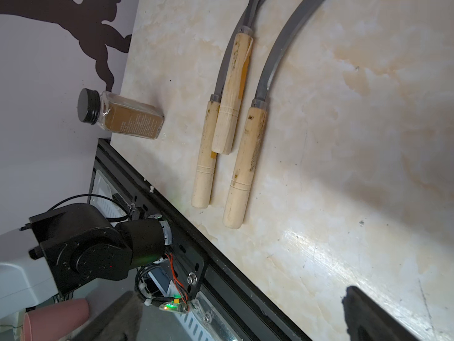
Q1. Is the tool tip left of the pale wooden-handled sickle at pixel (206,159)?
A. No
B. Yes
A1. A.

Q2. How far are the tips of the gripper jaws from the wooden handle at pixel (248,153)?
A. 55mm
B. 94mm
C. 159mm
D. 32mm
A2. C.

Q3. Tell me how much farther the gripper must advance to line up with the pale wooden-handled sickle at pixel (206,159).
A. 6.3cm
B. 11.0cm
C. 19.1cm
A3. C.

